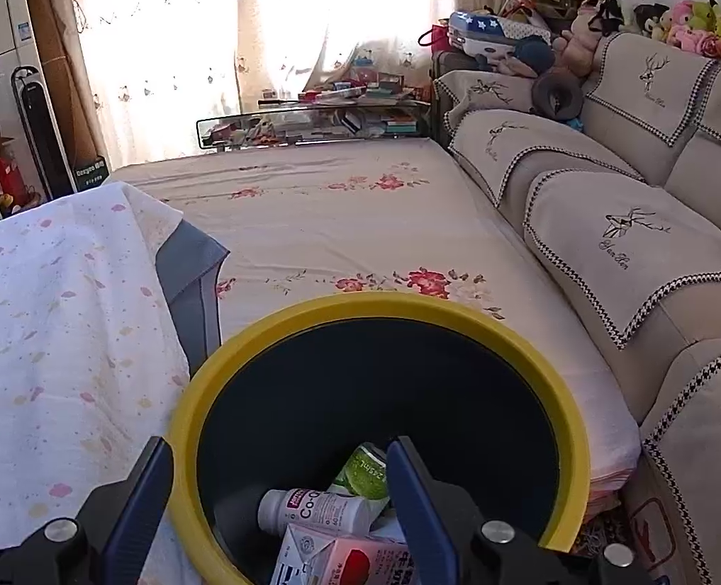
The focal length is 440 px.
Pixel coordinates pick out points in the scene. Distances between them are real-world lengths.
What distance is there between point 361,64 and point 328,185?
1.177 m

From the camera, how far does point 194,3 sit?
79.38 inches

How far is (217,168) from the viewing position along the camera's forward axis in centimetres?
195.4

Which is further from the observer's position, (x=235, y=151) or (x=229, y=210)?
(x=235, y=151)

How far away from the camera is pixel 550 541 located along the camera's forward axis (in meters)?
0.166

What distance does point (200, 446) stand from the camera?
0.718 ft

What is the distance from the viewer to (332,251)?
1.288 m

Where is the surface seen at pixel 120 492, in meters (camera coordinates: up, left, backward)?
(-0.044, 0.052, -0.078)

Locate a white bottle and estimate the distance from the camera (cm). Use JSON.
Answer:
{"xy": [318, 507], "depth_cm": 29.2}

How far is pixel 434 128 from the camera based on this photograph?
7.323ft

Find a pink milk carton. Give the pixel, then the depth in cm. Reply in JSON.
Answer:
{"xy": [347, 573], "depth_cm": 20.9}

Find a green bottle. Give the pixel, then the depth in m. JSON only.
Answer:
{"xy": [366, 470], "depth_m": 0.330}

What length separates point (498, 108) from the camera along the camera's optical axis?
1.708 meters

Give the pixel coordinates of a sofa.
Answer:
(708, 272)

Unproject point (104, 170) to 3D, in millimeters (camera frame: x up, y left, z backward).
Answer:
(806, 1536, -2290)

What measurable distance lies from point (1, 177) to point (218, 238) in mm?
1418

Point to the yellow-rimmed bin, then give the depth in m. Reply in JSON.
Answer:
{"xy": [577, 442], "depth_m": 0.207}

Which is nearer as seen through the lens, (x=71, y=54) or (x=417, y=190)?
(x=417, y=190)

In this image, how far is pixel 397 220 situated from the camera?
1452mm

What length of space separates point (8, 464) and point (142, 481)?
0.395 feet

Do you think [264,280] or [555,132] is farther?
[555,132]

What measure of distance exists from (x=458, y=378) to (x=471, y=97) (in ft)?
5.784
